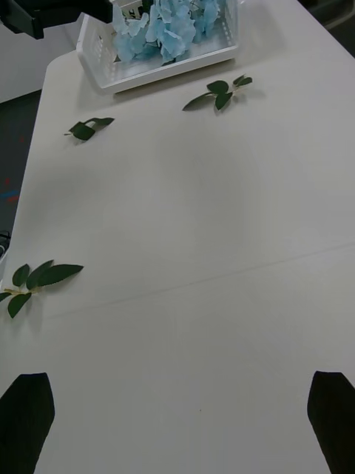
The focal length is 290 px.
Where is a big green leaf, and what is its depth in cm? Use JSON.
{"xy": [55, 274], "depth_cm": 47.6}
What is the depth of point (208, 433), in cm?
31.4
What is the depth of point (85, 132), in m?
0.658
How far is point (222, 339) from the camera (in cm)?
36.0
